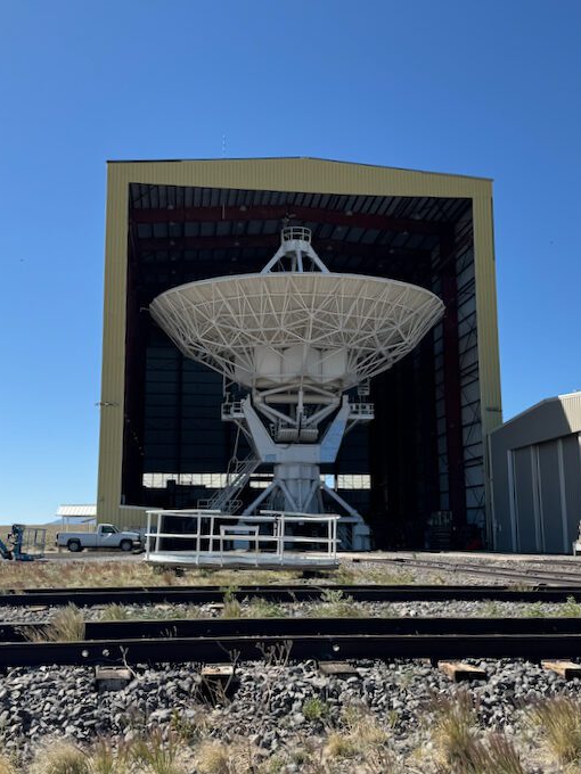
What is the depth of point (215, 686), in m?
5.621
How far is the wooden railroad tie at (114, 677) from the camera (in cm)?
569.5
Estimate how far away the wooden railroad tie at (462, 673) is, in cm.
592.2
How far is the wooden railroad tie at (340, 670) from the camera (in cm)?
598.4
